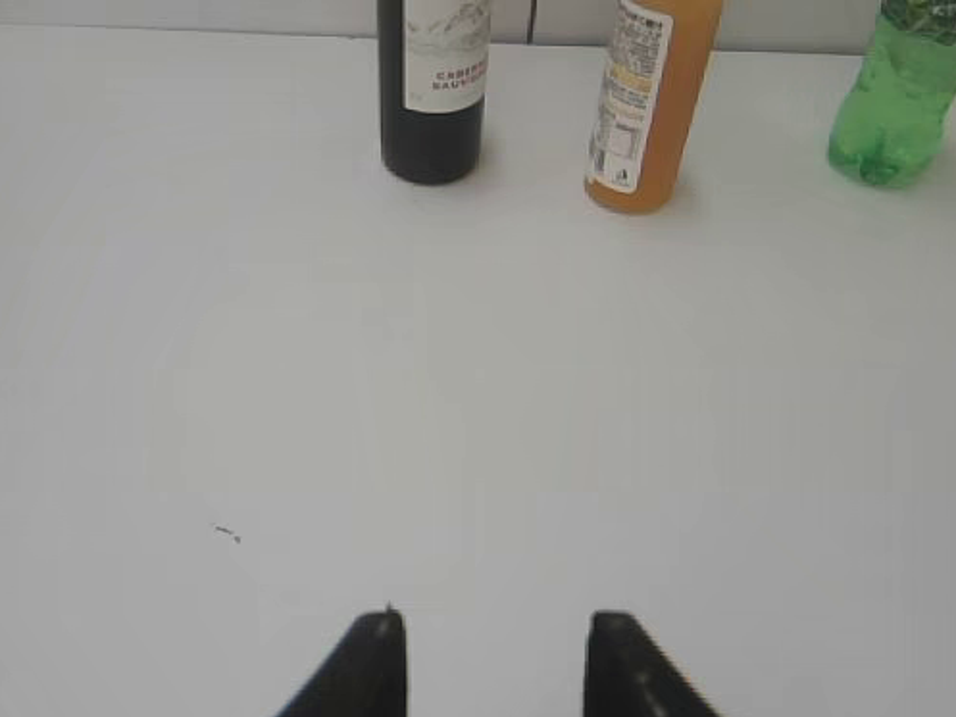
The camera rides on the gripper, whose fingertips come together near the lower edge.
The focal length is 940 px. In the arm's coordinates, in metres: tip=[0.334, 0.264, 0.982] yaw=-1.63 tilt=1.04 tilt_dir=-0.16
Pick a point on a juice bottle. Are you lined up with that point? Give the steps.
Juice bottle: at (649, 106)
Where the gripper would land if it went straight down: below the image
Error right in the image ≈ 0.105 m
Error up in the image ≈ 0.379 m
Image right, in the arm's axes = (cos(yaw), sin(yaw)) = (cos(-1.63), sin(-1.63)) = (-0.059, -0.998)
Image up, in the arm's axes = (-sin(yaw), cos(yaw)) = (0.998, -0.059)
Move = error right × image right + error up × image up = 0.105 × (-0.059, -0.998) + 0.379 × (0.998, -0.059) = (0.372, -0.127) m
New position = tip + move = (0.334, 0.264) + (0.372, -0.127) = (0.706, 0.137) m
Distance to move = √(0.372² + (-0.127)²) = 0.393 m
Lined up (within 0.02 m)? 0.393 ≥ 0.02, so no
